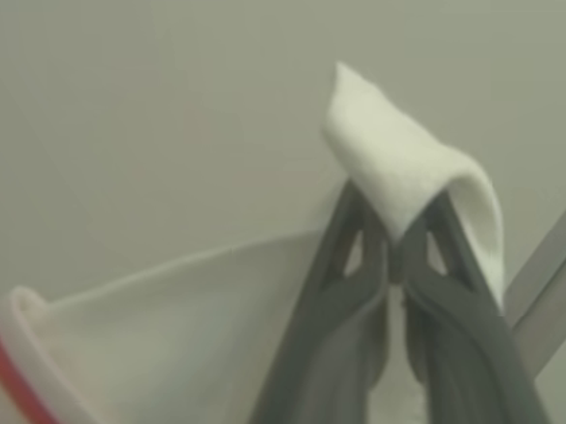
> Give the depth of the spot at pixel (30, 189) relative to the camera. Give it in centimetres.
39.1
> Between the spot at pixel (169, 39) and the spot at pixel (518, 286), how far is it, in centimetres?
28.5
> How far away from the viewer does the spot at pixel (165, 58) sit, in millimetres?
367
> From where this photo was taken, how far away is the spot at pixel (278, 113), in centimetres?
38.8
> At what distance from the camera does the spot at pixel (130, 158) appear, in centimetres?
38.9
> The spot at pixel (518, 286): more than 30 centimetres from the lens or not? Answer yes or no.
yes
